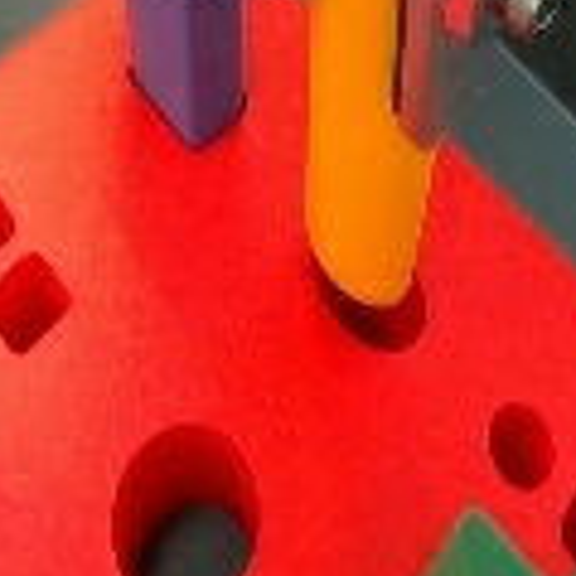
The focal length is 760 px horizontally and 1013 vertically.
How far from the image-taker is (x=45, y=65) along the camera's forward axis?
239 millimetres

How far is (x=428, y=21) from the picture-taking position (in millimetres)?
111

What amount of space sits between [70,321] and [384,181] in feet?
0.31

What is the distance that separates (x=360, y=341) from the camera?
213mm

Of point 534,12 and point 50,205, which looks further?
point 50,205

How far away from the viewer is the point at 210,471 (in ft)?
0.73

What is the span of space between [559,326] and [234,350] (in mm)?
93

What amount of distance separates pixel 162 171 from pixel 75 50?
4.6cm

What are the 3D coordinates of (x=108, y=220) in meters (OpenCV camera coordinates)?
(-0.051, -0.015, 0.220)

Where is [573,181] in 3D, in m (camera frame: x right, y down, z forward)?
(0.115, -0.032, 0.297)

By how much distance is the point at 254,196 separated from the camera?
227 millimetres

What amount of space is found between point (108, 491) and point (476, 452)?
3.70 inches

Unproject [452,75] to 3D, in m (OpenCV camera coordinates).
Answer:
(0.027, -0.026, 0.121)

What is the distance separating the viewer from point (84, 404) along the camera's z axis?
0.657 feet

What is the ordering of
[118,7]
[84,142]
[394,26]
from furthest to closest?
[118,7], [84,142], [394,26]

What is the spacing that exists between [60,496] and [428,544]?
0.09 metres

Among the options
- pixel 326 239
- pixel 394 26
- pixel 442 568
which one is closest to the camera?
pixel 442 568

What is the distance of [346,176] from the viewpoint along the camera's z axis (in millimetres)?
164

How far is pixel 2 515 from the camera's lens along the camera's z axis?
18.9cm

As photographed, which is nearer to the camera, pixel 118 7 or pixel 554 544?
pixel 554 544

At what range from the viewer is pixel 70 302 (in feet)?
0.70

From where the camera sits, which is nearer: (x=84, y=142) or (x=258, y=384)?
(x=258, y=384)

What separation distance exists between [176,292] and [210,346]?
0.051ft
